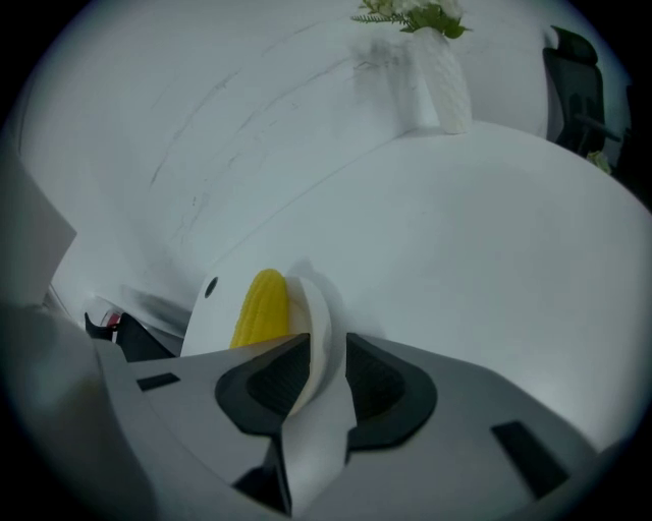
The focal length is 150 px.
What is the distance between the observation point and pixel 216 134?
0.241m

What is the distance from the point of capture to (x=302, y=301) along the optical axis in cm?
16.0

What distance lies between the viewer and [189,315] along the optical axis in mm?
674

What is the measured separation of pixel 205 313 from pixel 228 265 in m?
0.147

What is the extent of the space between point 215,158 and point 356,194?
33.7cm

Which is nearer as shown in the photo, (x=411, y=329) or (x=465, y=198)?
(x=411, y=329)

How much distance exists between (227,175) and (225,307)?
12.11 inches

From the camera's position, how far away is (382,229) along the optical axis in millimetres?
168

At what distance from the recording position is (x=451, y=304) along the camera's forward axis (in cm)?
9.1

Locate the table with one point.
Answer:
(489, 255)

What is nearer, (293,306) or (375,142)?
(293,306)

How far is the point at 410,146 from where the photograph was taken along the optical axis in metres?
0.252

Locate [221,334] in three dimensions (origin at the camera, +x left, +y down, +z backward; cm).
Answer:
(18.4, 13.0, -22.4)

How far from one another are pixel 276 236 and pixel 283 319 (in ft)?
0.680

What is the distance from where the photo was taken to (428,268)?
0.116 meters

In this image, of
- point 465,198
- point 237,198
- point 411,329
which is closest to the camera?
point 411,329

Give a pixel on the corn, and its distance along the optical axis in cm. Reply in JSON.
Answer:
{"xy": [260, 306], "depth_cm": 13.7}

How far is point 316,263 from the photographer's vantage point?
0.195 meters

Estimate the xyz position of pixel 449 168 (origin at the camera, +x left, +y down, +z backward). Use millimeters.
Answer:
(-173, -129, -162)
